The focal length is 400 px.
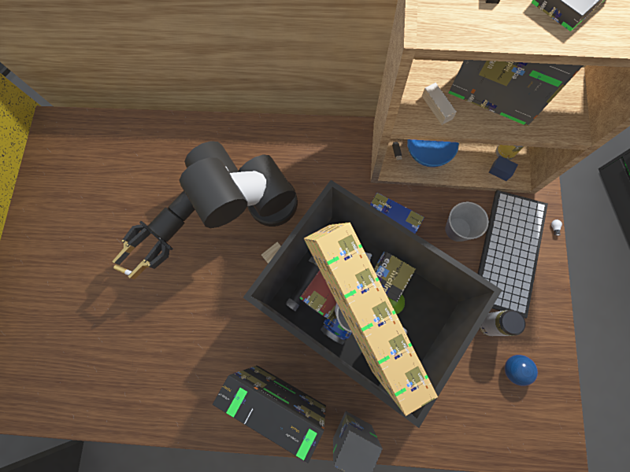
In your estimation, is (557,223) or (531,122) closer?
(531,122)

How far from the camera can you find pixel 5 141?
3.490 ft

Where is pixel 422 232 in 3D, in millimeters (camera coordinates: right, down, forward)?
(276, -9, 1019)

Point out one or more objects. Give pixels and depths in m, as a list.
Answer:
- ball (520, 370): 0.868 m
- keyboard (513, 249): 0.982 m
- cup (466, 222): 1.017 m
- box (274, 410): 0.672 m

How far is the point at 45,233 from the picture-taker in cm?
106.1

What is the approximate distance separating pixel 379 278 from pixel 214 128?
24.77 inches

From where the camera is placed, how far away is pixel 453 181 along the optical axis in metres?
1.032

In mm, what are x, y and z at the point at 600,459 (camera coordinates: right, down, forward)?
(1101, 864, 1532)

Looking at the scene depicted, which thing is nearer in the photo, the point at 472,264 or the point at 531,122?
the point at 531,122

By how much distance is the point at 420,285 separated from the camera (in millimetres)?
983

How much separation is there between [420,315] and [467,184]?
362 mm

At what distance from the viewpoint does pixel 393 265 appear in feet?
2.904

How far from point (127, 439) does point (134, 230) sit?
48.7cm

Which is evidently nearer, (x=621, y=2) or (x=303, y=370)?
(x=621, y=2)

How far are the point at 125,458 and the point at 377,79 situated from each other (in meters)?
1.699

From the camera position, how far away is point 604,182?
1791 mm

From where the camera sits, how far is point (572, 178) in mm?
1822

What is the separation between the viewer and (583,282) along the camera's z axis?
1.703 meters
